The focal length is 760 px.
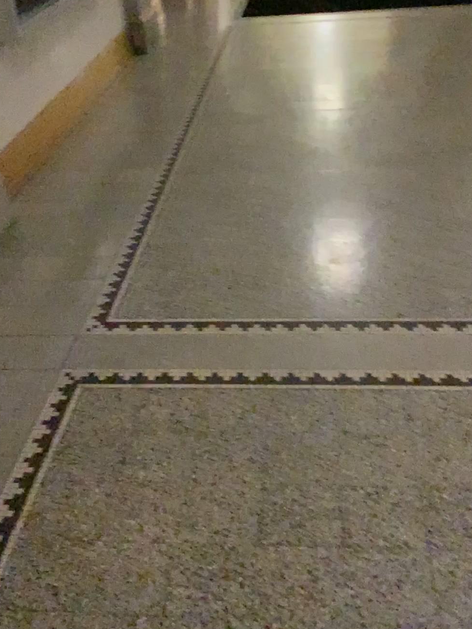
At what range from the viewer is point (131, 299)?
2891 millimetres

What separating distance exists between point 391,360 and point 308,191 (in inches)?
55.6

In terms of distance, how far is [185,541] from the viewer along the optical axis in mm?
1898

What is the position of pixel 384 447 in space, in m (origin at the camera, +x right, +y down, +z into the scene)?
(0.41, 0.37, 2.14)

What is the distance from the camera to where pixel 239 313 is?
2764 mm

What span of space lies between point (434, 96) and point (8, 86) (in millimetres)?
2551

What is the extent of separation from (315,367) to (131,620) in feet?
3.33

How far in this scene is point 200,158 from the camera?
4.09 meters

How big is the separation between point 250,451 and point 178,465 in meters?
0.20

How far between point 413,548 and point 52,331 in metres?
1.48

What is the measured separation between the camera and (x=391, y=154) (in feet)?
13.0

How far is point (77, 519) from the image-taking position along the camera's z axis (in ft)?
6.48

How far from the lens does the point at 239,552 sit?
186 centimetres

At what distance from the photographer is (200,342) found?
8.60ft

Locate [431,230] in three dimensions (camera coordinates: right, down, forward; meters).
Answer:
(0.83, -0.36, 3.23)

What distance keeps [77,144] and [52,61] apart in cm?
64

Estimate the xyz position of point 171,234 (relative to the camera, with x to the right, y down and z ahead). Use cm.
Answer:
(-28, -35, 334)

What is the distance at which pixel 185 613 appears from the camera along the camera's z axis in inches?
68.0
